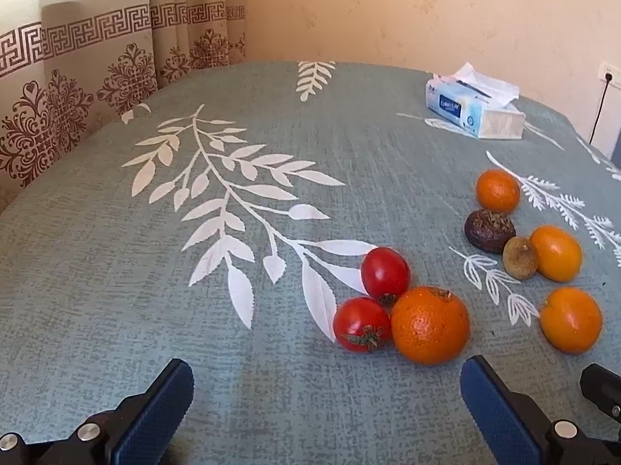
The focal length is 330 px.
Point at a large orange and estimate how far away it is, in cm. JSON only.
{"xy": [430, 324], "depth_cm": 13.9}
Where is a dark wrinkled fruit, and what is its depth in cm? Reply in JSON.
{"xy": [487, 229], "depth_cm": 21.1}
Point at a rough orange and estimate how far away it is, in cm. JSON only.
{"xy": [560, 253], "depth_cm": 18.7}
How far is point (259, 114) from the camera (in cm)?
37.7
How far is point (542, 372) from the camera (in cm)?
14.7
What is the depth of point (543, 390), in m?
0.14
